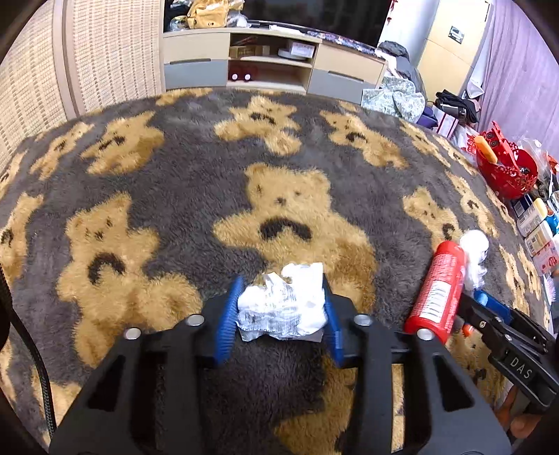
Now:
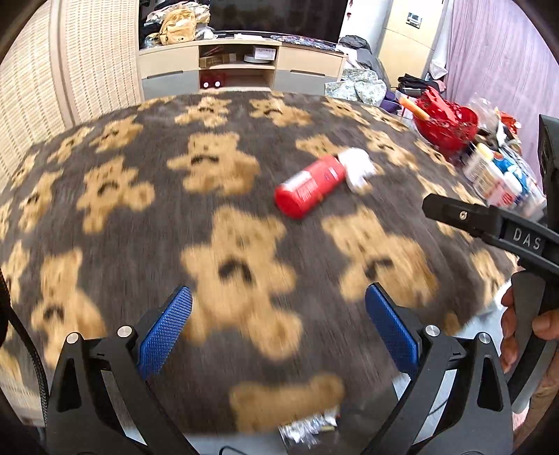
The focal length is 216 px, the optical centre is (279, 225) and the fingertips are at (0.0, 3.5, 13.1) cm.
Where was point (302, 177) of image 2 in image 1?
[444, 293]
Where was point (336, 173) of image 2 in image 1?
[464, 274]
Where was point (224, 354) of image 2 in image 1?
out of view
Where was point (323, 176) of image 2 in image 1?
[457, 281]
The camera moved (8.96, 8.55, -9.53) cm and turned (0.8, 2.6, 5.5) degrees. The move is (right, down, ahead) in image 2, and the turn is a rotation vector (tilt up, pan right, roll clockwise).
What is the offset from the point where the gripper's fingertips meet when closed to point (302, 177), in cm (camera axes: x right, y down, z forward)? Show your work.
In image 1: (444, 293)
Lens distortion: too large to triangulate
Depth ≈ 20.8 cm
Right of the camera = (x − centre x) × depth ÷ focal length = (302 − 279) × 20.8 ÷ 216 = 2.2 cm
Down from the camera = (y − centre y) × depth ÷ focal length = (177 − 225) × 20.8 ÷ 216 = -4.6 cm
From the fingertips = (right, down, depth) − fingertips = (2.2, -4.6, 20.8) − (0.0, 3.5, 13.1) = (2.2, -8.1, 7.7) cm
Would the fingertips close on that exact spot? no
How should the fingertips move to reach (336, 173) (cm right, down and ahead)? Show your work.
In image 1: (464, 274)
Lens distortion: too large to triangulate
Depth ≈ 22.7 cm
Right of the camera ≈ 6.2 cm
Down from the camera ≈ -5.7 cm
From the fingertips = (right, down, depth) − fingertips = (6.2, -5.7, 22.7) − (0.0, 3.5, 13.1) = (6.2, -9.2, 9.6) cm
Would the fingertips close on that exact spot? no
